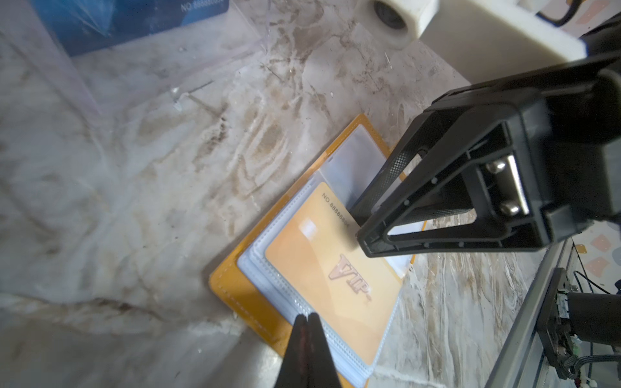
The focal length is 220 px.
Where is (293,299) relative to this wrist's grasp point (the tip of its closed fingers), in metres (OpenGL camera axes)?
(-0.006, 0.006, -0.014)

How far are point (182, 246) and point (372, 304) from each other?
107 millimetres

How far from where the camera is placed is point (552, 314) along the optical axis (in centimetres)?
30.7

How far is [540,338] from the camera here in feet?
0.937

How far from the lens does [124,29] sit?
0.092 metres

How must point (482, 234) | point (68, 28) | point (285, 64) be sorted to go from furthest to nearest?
point (285, 64), point (482, 234), point (68, 28)

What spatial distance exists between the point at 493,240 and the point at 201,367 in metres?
0.140

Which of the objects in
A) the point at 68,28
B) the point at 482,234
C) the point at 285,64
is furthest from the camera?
the point at 285,64

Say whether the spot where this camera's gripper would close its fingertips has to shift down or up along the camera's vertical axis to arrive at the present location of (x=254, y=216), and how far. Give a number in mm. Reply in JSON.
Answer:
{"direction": "up", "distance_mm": 45}

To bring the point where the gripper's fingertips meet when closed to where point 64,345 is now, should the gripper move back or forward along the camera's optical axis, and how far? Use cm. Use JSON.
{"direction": "back", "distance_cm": 2.2}

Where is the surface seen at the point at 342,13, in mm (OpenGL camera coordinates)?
(33, 165, -204)

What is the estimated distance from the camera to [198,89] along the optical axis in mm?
113

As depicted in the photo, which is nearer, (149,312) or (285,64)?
(149,312)

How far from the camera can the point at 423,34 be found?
0.106m

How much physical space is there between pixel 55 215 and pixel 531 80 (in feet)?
0.636

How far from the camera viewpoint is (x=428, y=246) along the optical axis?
0.116 metres

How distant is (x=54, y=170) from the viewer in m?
0.079

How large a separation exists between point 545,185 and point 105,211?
177 millimetres

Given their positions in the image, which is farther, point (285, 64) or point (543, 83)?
point (285, 64)

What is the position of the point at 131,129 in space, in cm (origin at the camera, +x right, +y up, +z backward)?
(-7.5, 3.0, -9.5)

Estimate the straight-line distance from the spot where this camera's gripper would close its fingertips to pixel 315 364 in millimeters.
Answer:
27

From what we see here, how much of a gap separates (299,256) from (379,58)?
8.34 inches

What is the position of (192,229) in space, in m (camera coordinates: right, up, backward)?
(-0.052, -0.011, -0.099)

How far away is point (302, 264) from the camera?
0.374ft

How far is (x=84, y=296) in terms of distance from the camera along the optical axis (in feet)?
0.251

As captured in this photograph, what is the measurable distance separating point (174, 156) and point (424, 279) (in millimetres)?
196

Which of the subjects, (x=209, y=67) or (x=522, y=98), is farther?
(x=209, y=67)
